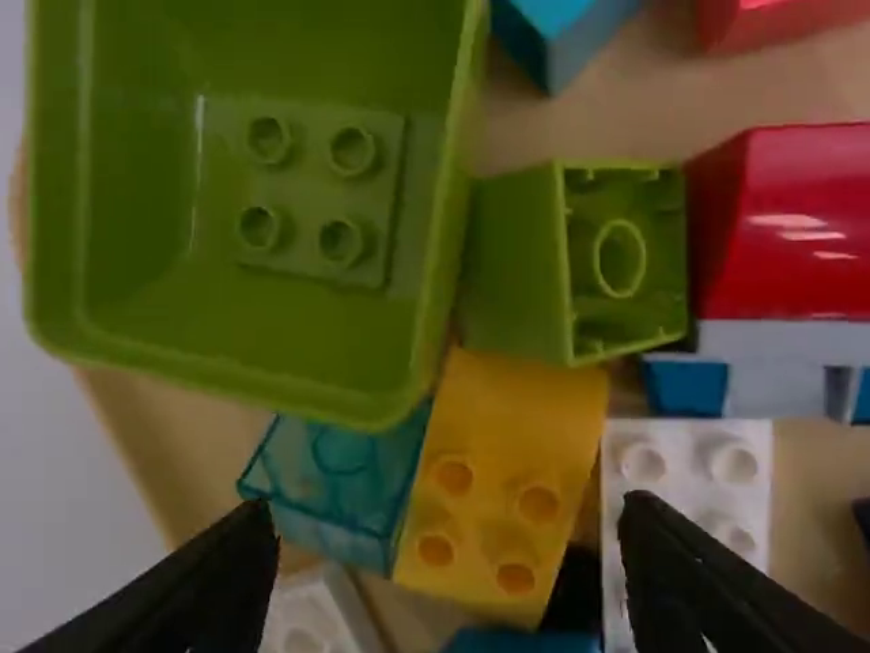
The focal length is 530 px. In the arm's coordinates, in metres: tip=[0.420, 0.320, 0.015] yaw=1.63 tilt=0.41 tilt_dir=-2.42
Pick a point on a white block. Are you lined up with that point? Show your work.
White block: pixel (687, 495)
Where the gripper would land: (466, 492)
Error right in the picture ≈ 0.044 m
Error up in the picture ≈ -0.002 m
Picture right, in the arm's axes = (cos(yaw), sin(yaw)) = (cos(1.63), sin(1.63)) = (-0.059, 0.998)
Picture up, in the arm's axes = (-sin(yaw), cos(yaw)) = (-0.998, -0.059)
Move = error right · picture right + error up · picture up = 0.044 · (-0.059, 0.998) + (-0.002) · (-0.998, -0.059) = (-0.001, 0.044) m
Goal = tip + move = (0.420, 0.320) + (-0.001, 0.044) = (0.419, 0.364) m
Length of the move = √((-0.001)² + 0.044²) = 0.044 m
Lined up (within 0.02 m)? 0.044 ≥ 0.02, so no
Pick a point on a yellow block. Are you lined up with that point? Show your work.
Yellow block: pixel (514, 478)
Where the gripper would land: (466, 492)
Error right in the picture ≈ 0.010 m
Error up in the picture ≈ 0.003 m
Picture right, in the arm's axes = (cos(yaw), sin(yaw)) = (cos(1.63), sin(1.63)) = (-0.059, 0.998)
Picture up, in the arm's axes = (-sin(yaw), cos(yaw)) = (-0.998, -0.059)
Move = error right · picture right + error up · picture up = 0.010 · (-0.059, 0.998) + 0.003 · (-0.998, -0.059) = (-0.004, 0.010) m
Goal = tip + move = (0.420, 0.320) + (-0.004, 0.010) = (0.416, 0.330) m
Length of the move = √((-0.004)² + 0.010²) = 0.011 m
Lined up (within 0.02 m)? 0.011 < 0.02, so yes
